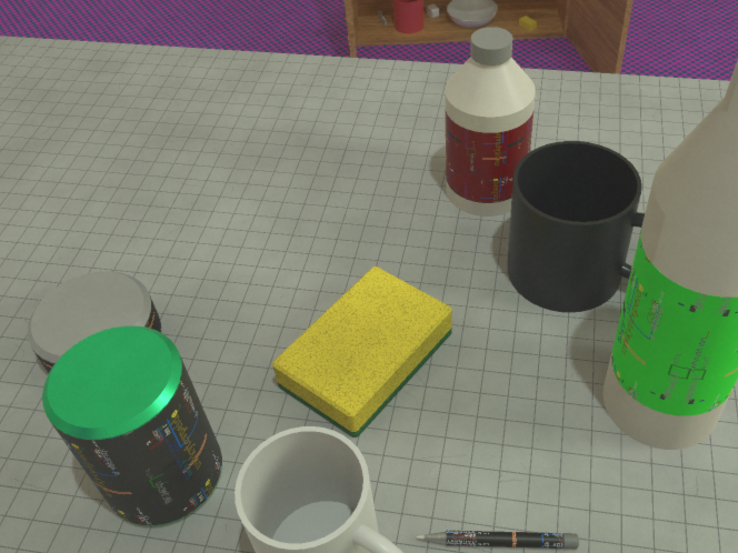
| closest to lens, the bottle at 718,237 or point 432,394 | bottle at 718,237 |
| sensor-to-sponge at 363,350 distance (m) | 0.539 |
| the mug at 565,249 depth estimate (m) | 0.535 |
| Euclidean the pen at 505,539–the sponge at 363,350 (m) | 0.153 |
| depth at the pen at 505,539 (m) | 0.463 |
